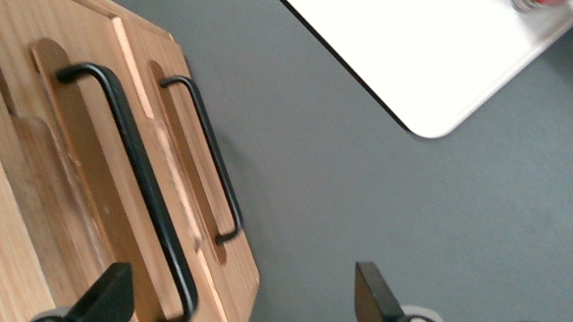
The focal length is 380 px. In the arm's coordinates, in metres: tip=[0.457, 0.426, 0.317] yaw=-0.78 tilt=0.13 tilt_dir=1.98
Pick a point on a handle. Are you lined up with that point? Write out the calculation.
Handle: pixel (105, 76)
Spot straight below the gripper: (288, 159)
Gap right in the picture ≈ -0.092 m
Gap up in the picture ≈ 0.087 m
Picture right, in the arm's axes = (cos(yaw), sin(yaw)) = (cos(-0.78), sin(-0.78)) = (0.711, -0.703)
Picture up, in the arm's axes = (-sin(yaw), cos(yaw)) = (0.703, 0.711)
Move = gap right × picture right + gap up × picture up = -0.092 × (0.711, -0.703) + 0.087 × (0.703, 0.711) = (-0.004, 0.127) m
Target = tip + move = (0.457, 0.426) + (-0.004, 0.127) = (0.453, 0.553) m
Length of the move = √((-0.004)² + 0.127²) = 0.127 m
Lined up (within 0.02 m)? 0.127 ≥ 0.02, so no
